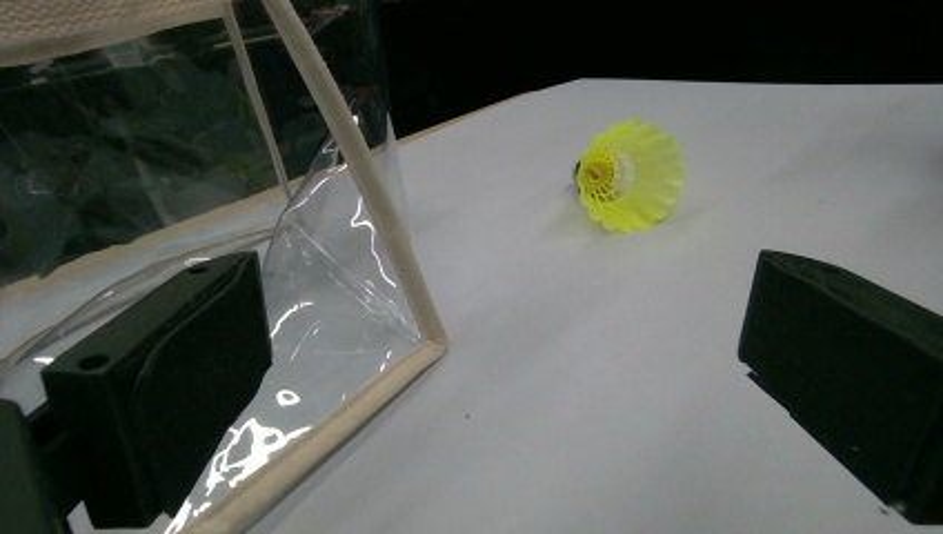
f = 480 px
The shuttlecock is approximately 2.5 in in width.
